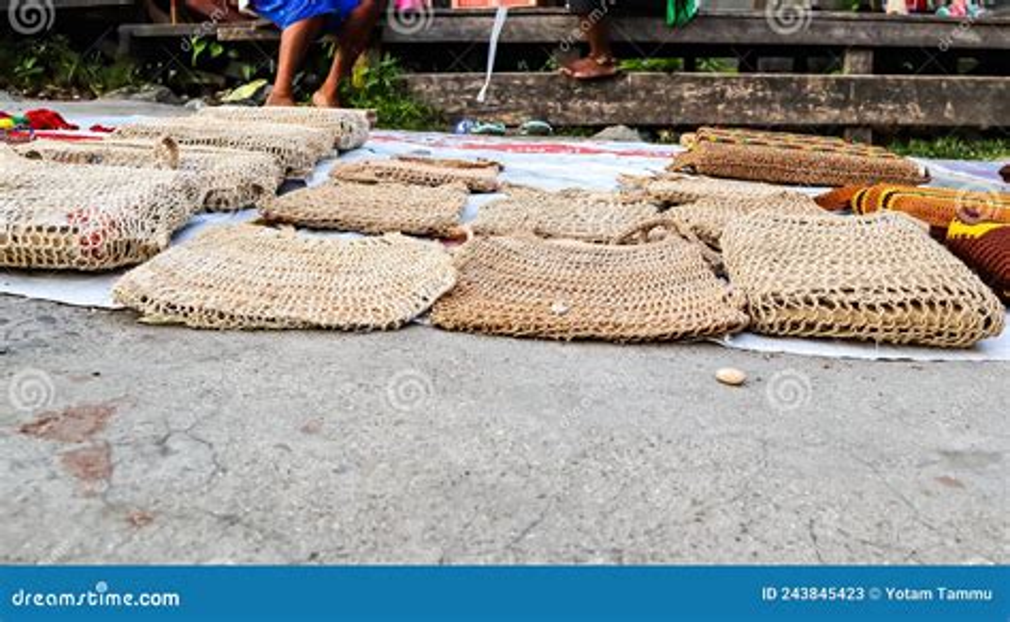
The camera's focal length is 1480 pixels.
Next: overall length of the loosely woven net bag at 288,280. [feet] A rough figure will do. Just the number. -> 1
